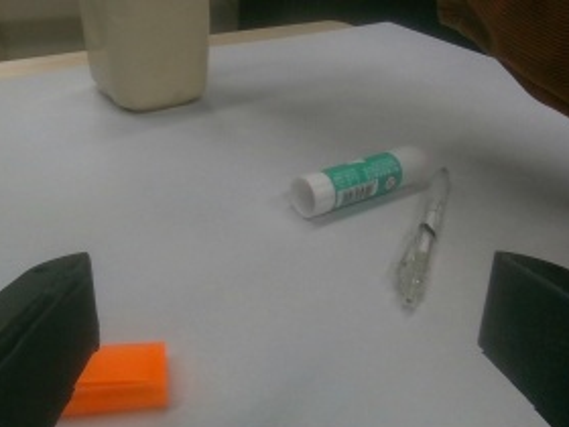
Tapping the pen at [415, 263] on its left edge sends it which way, toward the centre or away from the centre of the image? Away from the centre
Looking from the bottom of the picture upward, is the pen at [415, 263] seen earlier than the glue stick at [330, 188]? Yes
Imagine arms parked at each side of the frame. Which arm, left or right, would need to stretch more to reach the pen at [415, 263]? Left
